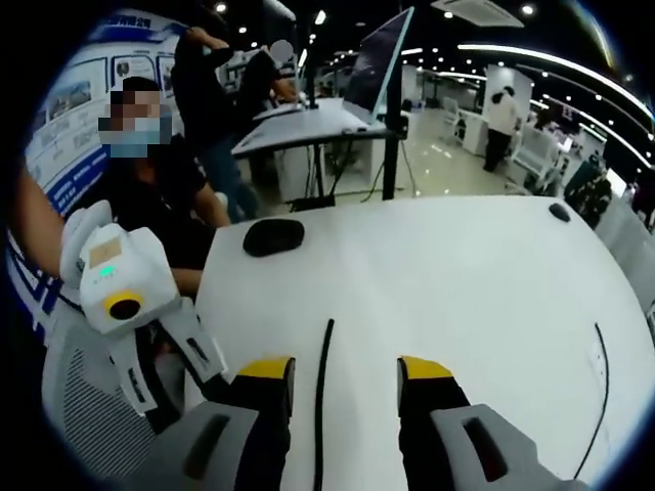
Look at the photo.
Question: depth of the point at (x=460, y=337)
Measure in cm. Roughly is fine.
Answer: 21cm.

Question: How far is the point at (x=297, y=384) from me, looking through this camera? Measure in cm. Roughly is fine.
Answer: 19cm.

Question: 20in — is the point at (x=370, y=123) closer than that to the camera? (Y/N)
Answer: Y.

